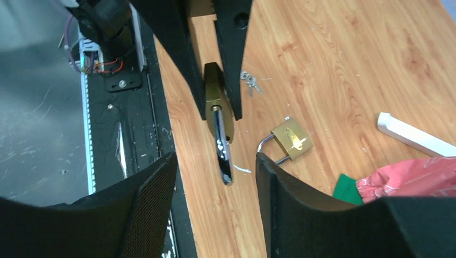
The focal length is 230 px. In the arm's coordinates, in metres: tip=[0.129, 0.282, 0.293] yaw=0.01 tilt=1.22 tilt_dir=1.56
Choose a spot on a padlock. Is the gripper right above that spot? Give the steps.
Padlock: at (290, 135)
Going straight down, the gripper lands at: (216, 157)
Gap right in the image ≈ 0.145 m
Gap up in the image ≈ 0.106 m
Image right, in the arm's axes = (cos(yaw), sin(yaw)) = (cos(0.01), sin(0.01)) = (1.000, 0.010)
Image up, in the arm's axes = (-sin(yaw), cos(yaw)) = (-0.010, 1.000)
Move = gap right × image right + gap up × image up = 0.145 × (1.000, 0.010) + 0.106 × (-0.010, 1.000) = (0.144, 0.107) m
Goal = tip + move = (0.129, 0.282) + (0.144, 0.107) = (0.273, 0.389) m
Distance to move = √(0.144² + 0.107²) = 0.179 m
Lined up (within 0.02 m)? 0.179 ≥ 0.02, so no
